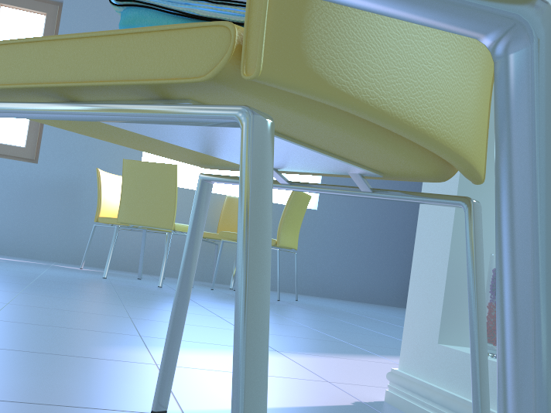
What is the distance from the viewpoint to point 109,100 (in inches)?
21.6

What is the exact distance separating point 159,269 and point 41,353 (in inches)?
162

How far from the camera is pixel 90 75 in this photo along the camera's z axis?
0.50 meters

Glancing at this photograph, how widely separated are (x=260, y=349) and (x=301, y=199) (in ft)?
13.0

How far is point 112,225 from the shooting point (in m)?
4.63

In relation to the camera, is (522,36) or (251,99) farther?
(251,99)

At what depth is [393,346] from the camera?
7.63ft

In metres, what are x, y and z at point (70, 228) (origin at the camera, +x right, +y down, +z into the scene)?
(-1.55, 0.17, 5.16)

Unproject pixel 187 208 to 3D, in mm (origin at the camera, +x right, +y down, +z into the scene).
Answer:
(-694, 16, 5409)

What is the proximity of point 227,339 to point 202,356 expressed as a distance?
1.23 ft

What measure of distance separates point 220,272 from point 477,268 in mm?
4864

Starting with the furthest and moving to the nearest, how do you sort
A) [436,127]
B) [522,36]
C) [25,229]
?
1. [25,229]
2. [436,127]
3. [522,36]

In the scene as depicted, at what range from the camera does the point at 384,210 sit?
5862 millimetres

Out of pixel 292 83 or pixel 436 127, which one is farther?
pixel 436 127

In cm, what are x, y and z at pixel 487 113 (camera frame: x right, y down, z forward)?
(21, -9, 68)

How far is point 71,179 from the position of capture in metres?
5.18

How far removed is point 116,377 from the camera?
112cm

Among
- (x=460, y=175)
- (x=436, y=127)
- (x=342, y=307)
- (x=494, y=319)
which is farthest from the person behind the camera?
(x=342, y=307)

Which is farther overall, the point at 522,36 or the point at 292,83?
the point at 292,83

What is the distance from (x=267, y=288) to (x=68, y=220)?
16.4 ft

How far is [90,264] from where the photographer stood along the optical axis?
519cm

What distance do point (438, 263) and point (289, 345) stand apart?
840 millimetres

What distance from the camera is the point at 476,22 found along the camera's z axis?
0.21 meters
